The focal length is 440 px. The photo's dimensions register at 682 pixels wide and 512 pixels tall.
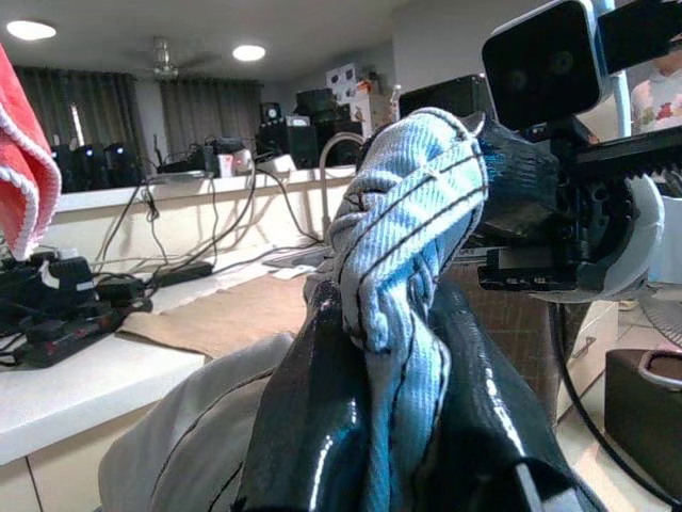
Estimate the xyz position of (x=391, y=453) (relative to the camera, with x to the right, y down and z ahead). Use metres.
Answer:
(0.006, 0.027, 0.059)

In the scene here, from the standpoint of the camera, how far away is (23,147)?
33.9 cm

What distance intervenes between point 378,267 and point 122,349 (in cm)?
69.0

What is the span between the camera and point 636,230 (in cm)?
15.6

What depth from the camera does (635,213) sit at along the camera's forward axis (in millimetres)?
154

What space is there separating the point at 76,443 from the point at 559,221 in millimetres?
572

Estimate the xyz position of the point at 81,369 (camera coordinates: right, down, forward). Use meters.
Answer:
(-0.362, 0.150, 0.582)

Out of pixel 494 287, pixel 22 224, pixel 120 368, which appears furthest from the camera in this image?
pixel 120 368

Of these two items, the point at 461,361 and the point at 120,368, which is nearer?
the point at 461,361

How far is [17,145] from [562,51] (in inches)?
15.07

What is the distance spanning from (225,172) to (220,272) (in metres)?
0.296

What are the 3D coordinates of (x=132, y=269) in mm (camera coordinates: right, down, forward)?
(-475, 22, 949)

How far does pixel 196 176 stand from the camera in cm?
102.6

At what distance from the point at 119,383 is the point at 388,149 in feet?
1.853

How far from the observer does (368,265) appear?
0.201 ft

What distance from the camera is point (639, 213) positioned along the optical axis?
155 millimetres

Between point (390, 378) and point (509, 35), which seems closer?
point (390, 378)

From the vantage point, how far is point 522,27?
0.166 meters

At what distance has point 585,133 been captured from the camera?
15.5cm

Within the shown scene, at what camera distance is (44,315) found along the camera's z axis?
728mm

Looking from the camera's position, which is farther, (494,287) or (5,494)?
(5,494)

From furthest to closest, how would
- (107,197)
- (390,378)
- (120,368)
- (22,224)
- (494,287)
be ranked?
(107,197) → (120,368) → (22,224) → (494,287) → (390,378)

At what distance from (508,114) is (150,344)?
62.5cm
